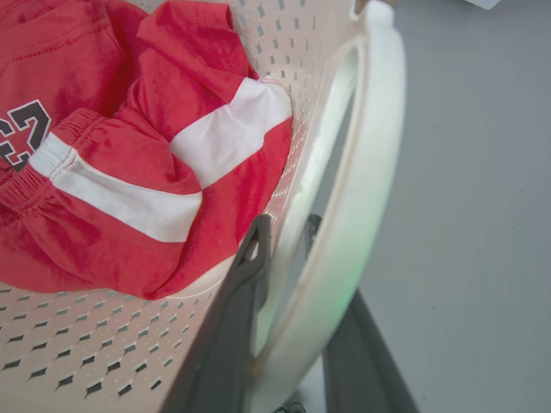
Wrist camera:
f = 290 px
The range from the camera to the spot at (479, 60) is 45.1 centimeters.
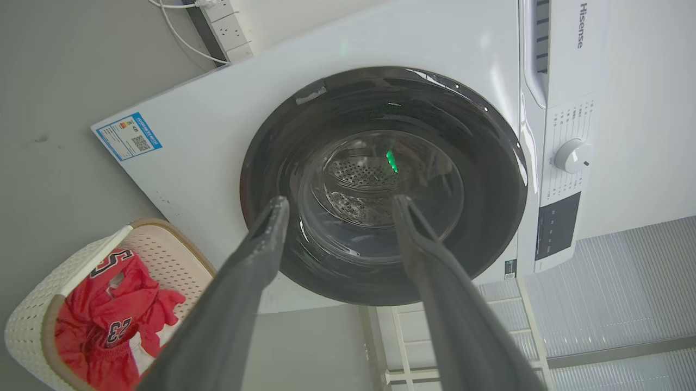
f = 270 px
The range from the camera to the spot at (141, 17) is 70.3 centimeters.
